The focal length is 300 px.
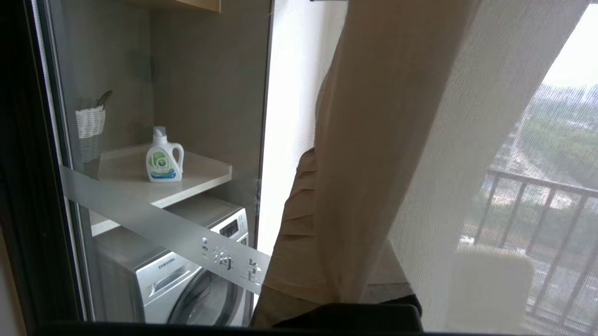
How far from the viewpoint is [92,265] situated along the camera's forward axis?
2.165ft

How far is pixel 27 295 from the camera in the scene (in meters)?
0.640

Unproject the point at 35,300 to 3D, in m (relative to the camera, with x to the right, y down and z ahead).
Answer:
(-0.582, 0.271, 0.648)

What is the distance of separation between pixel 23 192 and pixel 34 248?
0.400ft

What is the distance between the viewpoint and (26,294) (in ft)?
2.095

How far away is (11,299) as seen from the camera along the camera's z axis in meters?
0.638

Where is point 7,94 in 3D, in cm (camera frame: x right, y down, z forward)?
(-52.9, -14.7, 52.8)

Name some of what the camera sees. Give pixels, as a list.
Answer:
- white detergent bottle (163, 156)

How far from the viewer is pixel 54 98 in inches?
20.52

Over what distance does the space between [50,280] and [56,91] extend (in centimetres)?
42.2

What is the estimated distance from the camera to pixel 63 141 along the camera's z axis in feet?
1.792

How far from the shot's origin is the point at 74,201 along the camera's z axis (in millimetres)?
571

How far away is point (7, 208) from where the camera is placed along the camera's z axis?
0.581 metres

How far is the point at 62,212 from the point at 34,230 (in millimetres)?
101
